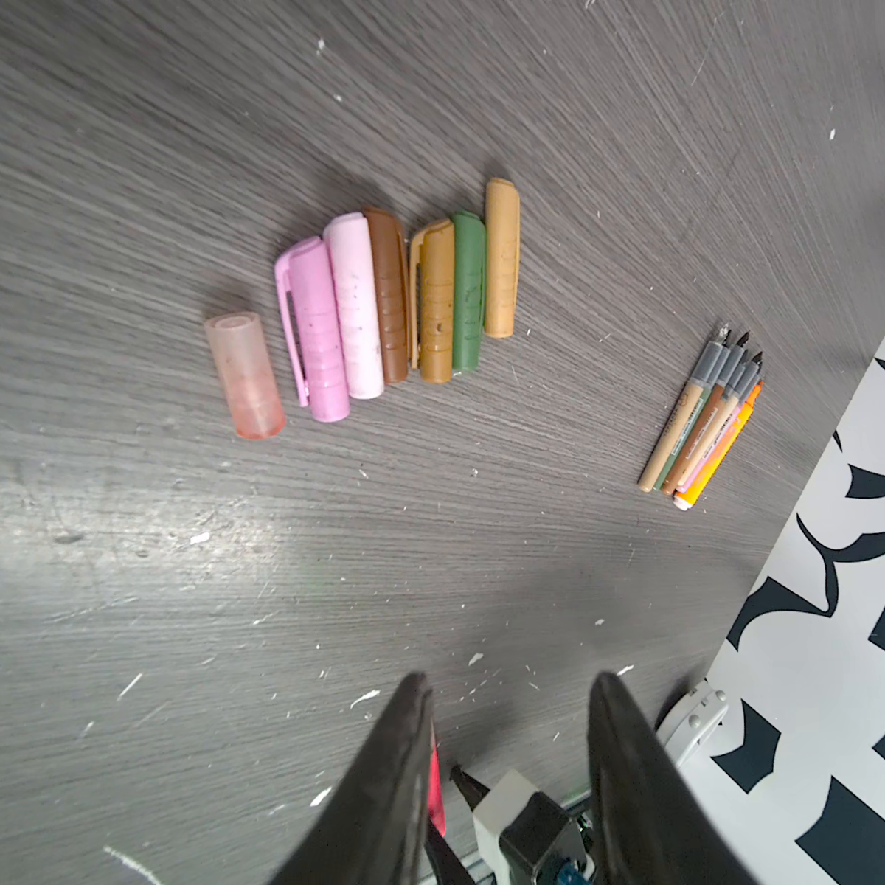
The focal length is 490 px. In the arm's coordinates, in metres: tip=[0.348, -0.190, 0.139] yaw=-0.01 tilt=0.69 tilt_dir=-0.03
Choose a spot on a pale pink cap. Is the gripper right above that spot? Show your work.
Pale pink cap: pixel (235, 330)
Spot straight below the gripper: (278, 439)
Offset right in the picture ≈ -0.007 m
Offset up in the picture ≈ 0.044 m
Picture right, in the arm's axes = (cos(yaw), sin(yaw)) = (cos(-0.01), sin(-0.01)) = (1.000, -0.010)
Picture up, in the arm's axes = (-sin(yaw), cos(yaw)) = (0.010, 1.000)
Move = offset right × picture right + offset up × picture up = -0.007 × (1.000, -0.010) + 0.044 × (0.010, 1.000) = (-0.007, 0.044) m
New position = tip + move = (0.348, -0.190) + (-0.007, 0.044) = (0.341, -0.146) m
Distance to move = √((-0.007)² + 0.044²) = 0.045 m
Lined up (within 0.02 m)? 0.045 ≥ 0.02, so no
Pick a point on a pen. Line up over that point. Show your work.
Pen: pixel (703, 376)
Spot straight below the gripper: (278, 439)
Offset right in the picture ≈ 0.279 m
Offset up in the picture ≈ -0.046 m, after correcting for the viewing angle (in raw pixels, the point is above the landing spot)
Picture right, in the arm's axes = (cos(yaw), sin(yaw)) = (cos(-0.01), sin(-0.01)) = (1.000, -0.010)
Picture up, in the arm's axes = (-sin(yaw), cos(yaw)) = (0.010, 1.000)
Move = offset right × picture right + offset up × picture up = 0.279 × (1.000, -0.010) + (-0.046) × (0.010, 1.000) = (0.279, -0.049) m
New position = tip + move = (0.348, -0.190) + (0.279, -0.049) = (0.627, -0.239) m
Distance to move = √(0.279² + (-0.049)²) = 0.283 m
Lined up before moving (within 0.02 m)? 0.283 ≥ 0.02, so no
